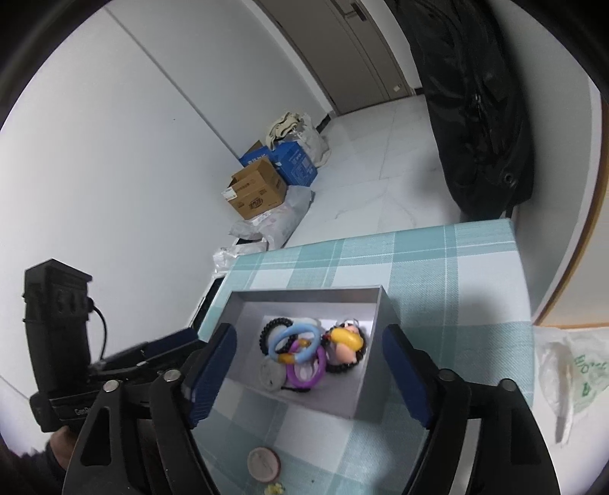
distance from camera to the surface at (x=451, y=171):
0.325 m
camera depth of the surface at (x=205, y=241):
1.127 m
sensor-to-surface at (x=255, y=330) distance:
0.286 m
